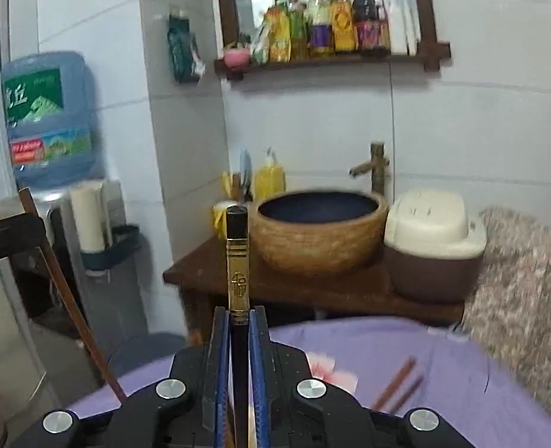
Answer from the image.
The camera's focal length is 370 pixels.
In the actual world, the spot at (x=258, y=225) is how far from the spot at (x=512, y=172)? -> ~833 mm.
How far back from the lens is the spot at (x=261, y=68)? -> ~1098 mm.
Check which of the spot at (x=258, y=225) and the spot at (x=374, y=163) is farther from the camera. -> The spot at (x=374, y=163).
Camera-to-spot at (x=247, y=110) range? -> ~1244 mm.
Kindly provide the distance between the spot at (x=370, y=140) and the spot at (x=261, y=68). -> ~418 mm.
